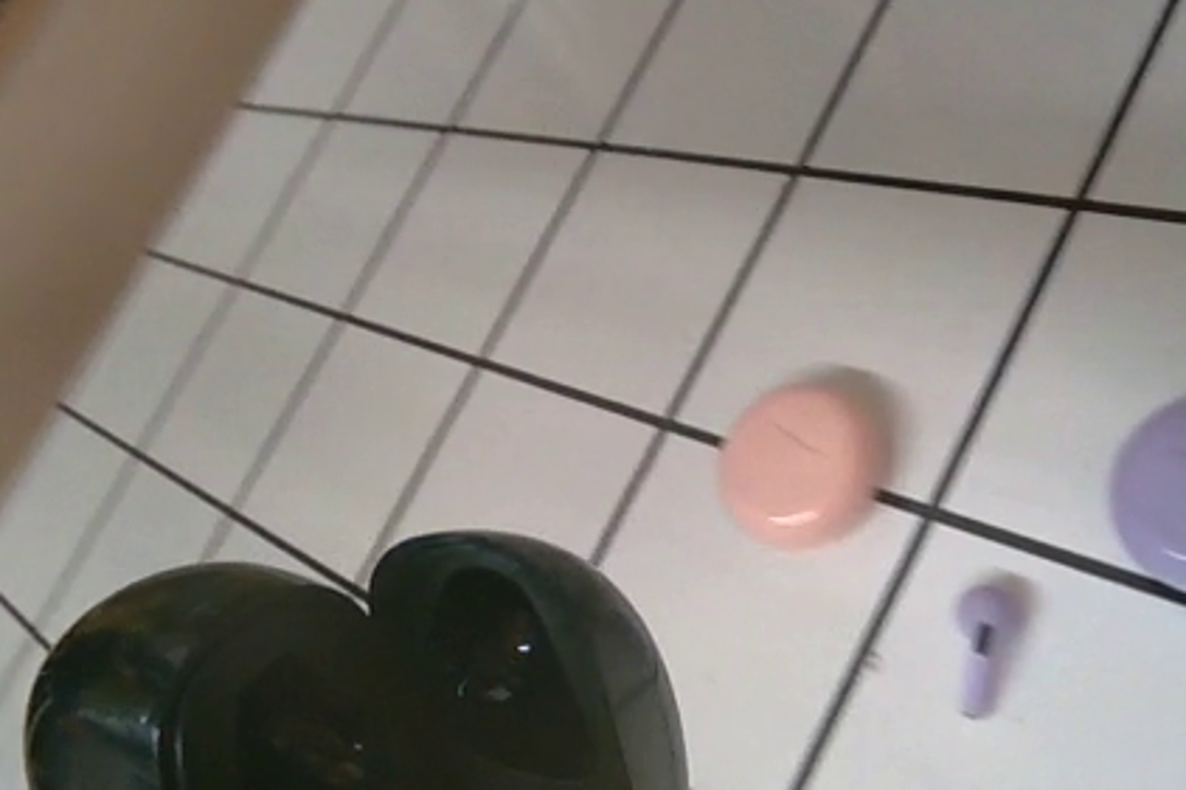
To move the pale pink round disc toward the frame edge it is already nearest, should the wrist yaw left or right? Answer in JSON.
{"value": "left"}
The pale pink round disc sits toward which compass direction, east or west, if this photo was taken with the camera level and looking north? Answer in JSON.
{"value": "east"}
